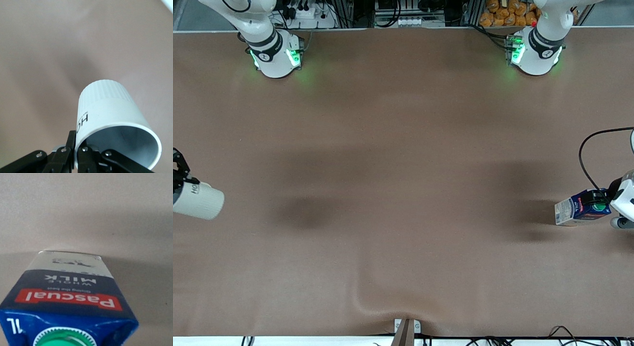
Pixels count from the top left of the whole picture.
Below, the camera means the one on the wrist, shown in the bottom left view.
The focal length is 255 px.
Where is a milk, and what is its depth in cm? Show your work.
Position in the image: (65, 317)
Edges: (5, 336), (129, 336)
Span in pixels = 129 - 5 = 124 px
Physical span ≈ 6.0 cm
Depth = focal length * physical span / span in pixels = 255 * 6.0 / 124 = 12.3 cm
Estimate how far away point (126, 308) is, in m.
0.139
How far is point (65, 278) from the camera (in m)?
0.178
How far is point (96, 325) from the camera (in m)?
0.122
